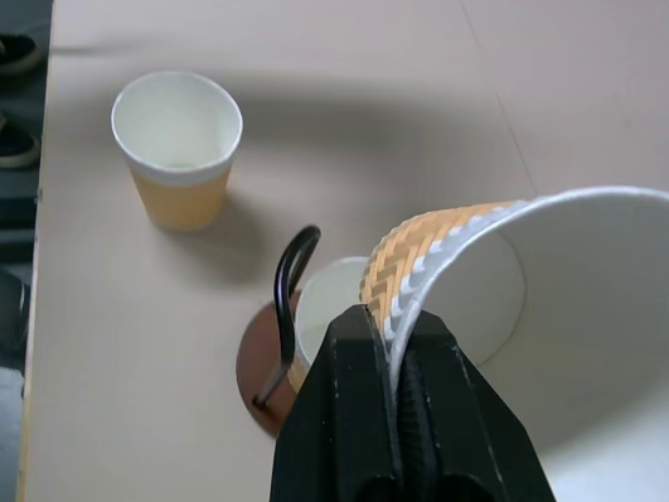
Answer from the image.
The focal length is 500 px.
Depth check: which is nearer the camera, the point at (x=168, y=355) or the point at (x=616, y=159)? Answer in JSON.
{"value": "point at (x=168, y=355)"}
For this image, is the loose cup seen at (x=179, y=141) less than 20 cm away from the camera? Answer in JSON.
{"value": false}
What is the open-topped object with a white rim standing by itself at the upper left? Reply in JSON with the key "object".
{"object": "paper cup"}
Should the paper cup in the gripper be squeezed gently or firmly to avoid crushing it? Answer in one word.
Gently
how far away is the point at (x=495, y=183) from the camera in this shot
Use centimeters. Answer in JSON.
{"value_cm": 46.2}
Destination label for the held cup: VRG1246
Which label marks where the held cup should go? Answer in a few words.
VRG1246
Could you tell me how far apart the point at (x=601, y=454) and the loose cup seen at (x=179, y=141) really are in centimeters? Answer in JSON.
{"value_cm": 30.8}
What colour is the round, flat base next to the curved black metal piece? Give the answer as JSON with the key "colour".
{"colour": "brown"}
